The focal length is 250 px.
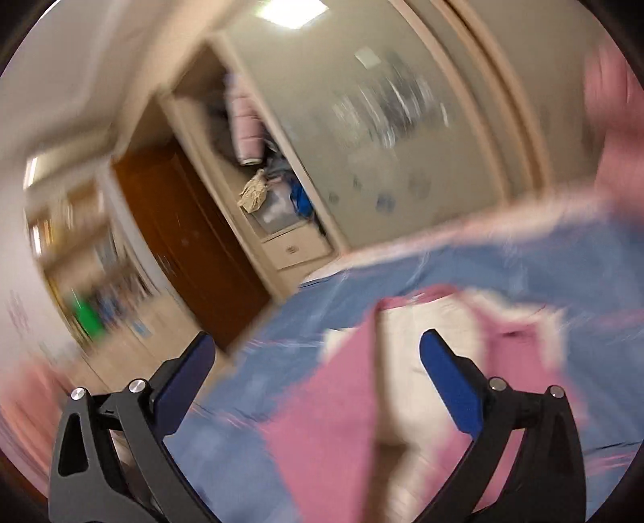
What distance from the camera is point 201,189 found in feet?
7.20

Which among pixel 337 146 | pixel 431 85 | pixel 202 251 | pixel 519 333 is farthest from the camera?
pixel 202 251

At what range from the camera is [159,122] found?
1.55 meters

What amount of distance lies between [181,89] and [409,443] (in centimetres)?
193.8

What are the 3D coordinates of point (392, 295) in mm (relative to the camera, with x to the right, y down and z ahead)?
(198, 87, 648)

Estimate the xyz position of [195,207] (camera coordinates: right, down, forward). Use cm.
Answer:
(-116.1, -52.5, 210.6)

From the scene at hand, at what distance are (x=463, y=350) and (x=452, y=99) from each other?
0.83 meters

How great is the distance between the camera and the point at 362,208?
1044 mm

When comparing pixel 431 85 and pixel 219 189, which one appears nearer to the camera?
pixel 431 85

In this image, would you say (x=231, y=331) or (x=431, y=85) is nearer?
(x=431, y=85)

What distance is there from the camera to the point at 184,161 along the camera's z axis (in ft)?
6.83

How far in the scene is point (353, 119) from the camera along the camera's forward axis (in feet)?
2.78

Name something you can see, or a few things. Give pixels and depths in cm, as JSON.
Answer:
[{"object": "garment", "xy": [334, 402], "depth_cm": 34.9}]

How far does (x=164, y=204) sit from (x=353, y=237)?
1708 mm

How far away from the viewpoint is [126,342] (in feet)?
3.92

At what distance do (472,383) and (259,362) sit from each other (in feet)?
2.32

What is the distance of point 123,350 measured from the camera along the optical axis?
1166 mm

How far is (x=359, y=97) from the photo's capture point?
786 mm
